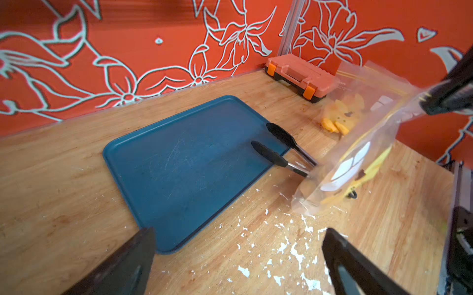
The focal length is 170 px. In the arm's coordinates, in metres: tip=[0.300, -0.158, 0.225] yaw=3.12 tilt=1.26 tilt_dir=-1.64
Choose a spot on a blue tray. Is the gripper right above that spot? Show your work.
Blue tray: at (183, 166)
Going straight down, the gripper lands at: (219, 286)
Offset right in the picture ~ -0.095 m
Offset up in the picture ~ 0.188 m
Picture right, in the arm's axes = (cos(yaw), sin(yaw)) = (cos(3.12), sin(3.12)) = (-1.000, 0.022)
Picture up, in the arm's axes = (-sin(yaw), cos(yaw)) = (-0.022, -1.000)
Move = offset right * picture right + offset up * picture up = -0.095 * (-1.000, 0.022) + 0.188 * (-0.022, -1.000) = (0.091, -0.190) m
New position = tip + move = (0.300, -0.158) + (0.091, -0.190) = (0.391, -0.348) m
Distance to move = sqrt(0.091**2 + (-0.190)**2) = 0.211 m
Lined up (within 0.02 m)? 0.211 >= 0.02, so no
